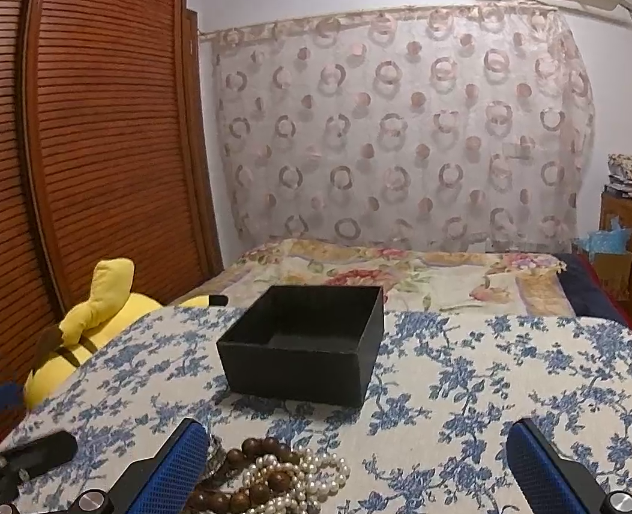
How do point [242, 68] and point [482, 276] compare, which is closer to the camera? Point [482, 276].
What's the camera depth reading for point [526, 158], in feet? 6.1 ft.
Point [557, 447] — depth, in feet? 0.7 ft.
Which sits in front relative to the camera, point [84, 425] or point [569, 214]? Point [84, 425].
